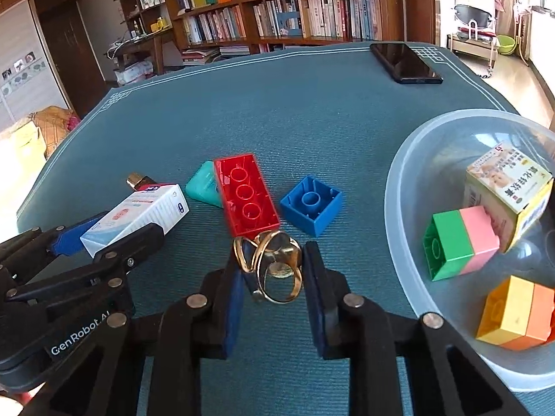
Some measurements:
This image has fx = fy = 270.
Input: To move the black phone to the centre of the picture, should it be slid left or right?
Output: left
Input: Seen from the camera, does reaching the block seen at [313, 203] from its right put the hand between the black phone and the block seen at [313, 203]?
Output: yes
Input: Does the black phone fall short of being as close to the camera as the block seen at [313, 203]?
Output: yes
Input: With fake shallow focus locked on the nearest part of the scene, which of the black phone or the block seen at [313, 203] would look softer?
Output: the black phone
